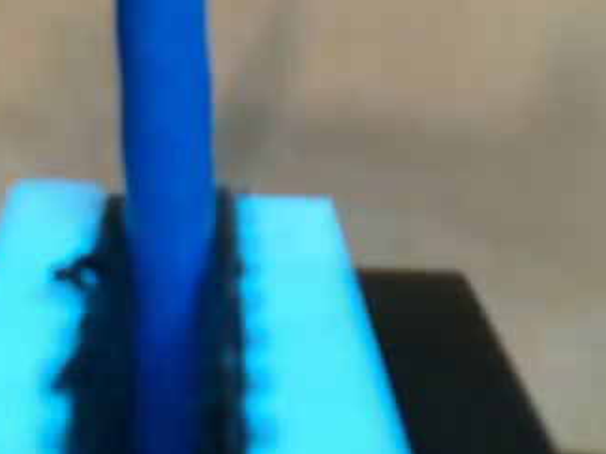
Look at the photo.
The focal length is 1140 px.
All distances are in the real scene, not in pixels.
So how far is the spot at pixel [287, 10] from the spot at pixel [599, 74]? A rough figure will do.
I get 7 cm.

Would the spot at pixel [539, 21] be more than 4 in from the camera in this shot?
yes

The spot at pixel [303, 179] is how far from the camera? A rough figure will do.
28 cm from the camera.

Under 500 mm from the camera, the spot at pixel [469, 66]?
yes

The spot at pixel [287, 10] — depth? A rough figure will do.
About 25 cm.

